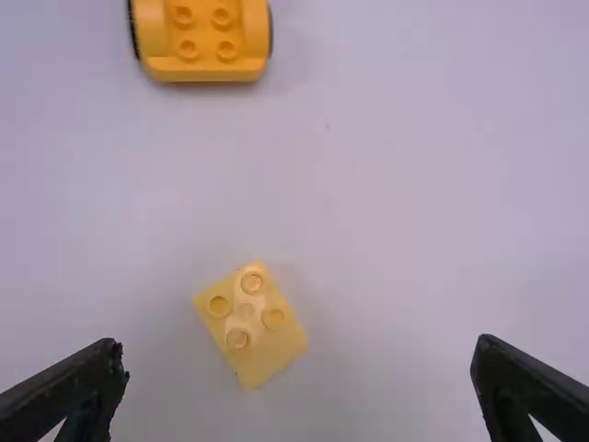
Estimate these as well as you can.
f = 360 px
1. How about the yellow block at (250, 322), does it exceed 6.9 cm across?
no
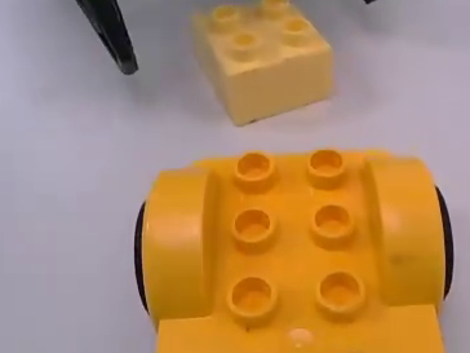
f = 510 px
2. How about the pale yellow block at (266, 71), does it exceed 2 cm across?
yes
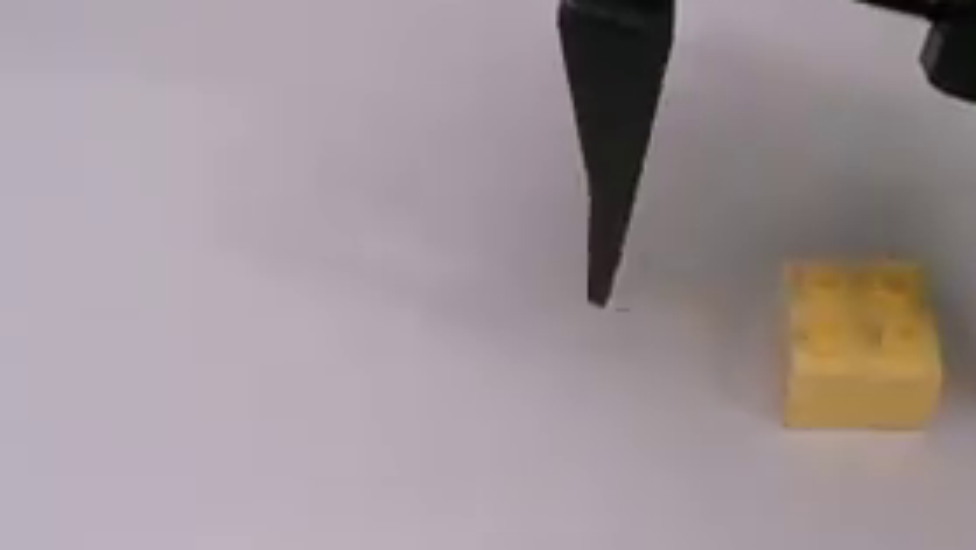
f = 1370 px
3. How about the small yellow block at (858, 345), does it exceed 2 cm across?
yes
